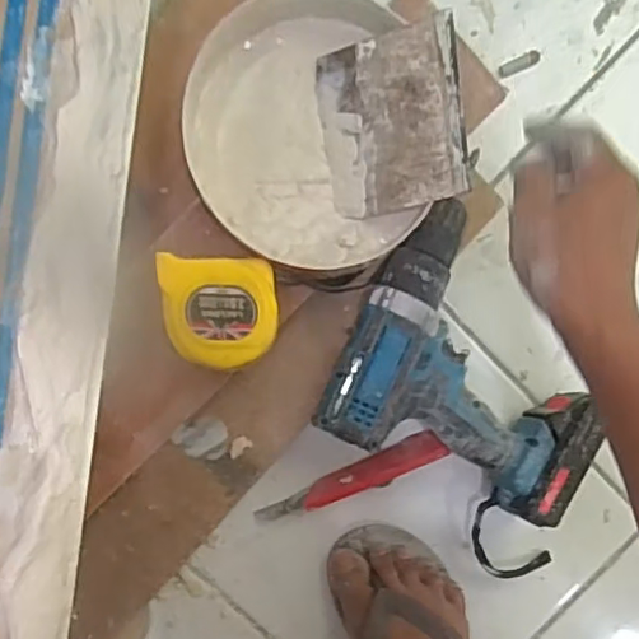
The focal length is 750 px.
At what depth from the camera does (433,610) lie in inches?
22.51

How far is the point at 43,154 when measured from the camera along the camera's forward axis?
0.343 m

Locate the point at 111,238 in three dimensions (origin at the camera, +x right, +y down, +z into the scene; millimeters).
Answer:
(-86, -29, 336)

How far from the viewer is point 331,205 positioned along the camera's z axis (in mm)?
575

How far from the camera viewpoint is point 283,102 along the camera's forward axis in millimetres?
580

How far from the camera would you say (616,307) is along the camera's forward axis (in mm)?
417

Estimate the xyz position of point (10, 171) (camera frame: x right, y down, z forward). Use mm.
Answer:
(-126, -55, 340)

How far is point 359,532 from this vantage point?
603mm

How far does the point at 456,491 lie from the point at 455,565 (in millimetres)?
64

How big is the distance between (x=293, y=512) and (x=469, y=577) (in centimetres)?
16.1

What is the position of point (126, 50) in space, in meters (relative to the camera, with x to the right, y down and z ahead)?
(-0.081, -0.108, 0.364)

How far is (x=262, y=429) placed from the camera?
0.587m

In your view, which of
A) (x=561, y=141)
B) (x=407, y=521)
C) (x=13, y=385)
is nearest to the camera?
(x=13, y=385)

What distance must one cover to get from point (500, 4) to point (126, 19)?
0.381m

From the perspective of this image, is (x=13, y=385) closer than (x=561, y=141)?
Yes

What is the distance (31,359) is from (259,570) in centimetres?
34.7

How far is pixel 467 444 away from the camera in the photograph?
564 mm

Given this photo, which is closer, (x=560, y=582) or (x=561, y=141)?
(x=561, y=141)

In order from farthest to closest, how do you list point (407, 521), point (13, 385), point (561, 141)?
1. point (407, 521)
2. point (561, 141)
3. point (13, 385)

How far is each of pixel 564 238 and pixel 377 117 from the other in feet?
0.600

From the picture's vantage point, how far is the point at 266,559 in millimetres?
599

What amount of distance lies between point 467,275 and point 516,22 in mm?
194
